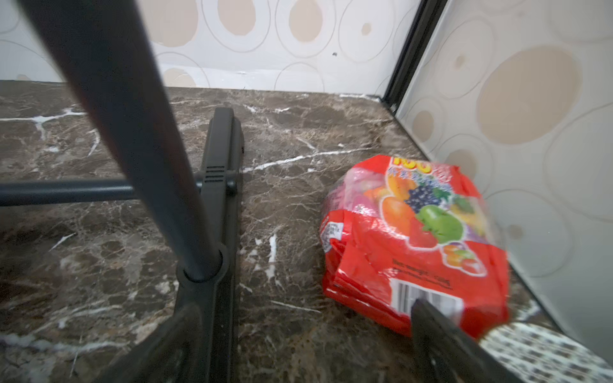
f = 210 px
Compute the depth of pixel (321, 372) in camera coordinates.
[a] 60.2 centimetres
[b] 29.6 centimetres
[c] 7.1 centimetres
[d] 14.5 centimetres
d

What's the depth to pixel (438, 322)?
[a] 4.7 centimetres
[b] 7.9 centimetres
b

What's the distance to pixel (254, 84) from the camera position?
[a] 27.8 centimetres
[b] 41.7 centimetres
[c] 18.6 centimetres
b

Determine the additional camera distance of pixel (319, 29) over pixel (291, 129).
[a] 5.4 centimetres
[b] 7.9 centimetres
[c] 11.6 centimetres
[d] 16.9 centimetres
a

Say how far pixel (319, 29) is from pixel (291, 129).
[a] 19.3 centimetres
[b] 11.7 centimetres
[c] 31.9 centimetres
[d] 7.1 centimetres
a

